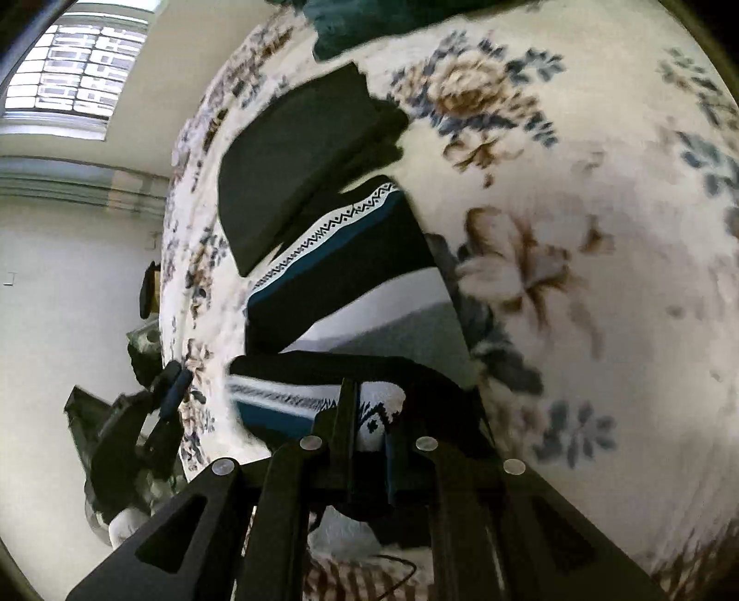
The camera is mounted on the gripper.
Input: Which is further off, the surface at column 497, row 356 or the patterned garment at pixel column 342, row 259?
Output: That would be the patterned garment at pixel column 342, row 259.
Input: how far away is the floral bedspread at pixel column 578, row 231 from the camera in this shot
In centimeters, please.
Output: Somewhere near 18.8 centimetres.
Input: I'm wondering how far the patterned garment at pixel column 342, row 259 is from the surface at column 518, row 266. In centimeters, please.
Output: Approximately 17.7 centimetres.
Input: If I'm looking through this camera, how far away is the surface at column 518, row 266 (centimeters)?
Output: It's about 22.3 centimetres away.
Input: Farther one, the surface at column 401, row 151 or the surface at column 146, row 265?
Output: The surface at column 146, row 265, I'd say.
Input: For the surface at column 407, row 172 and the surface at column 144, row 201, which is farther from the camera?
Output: My answer is the surface at column 144, row 201.
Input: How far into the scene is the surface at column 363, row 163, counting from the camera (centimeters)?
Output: Maybe 30.7 centimetres.
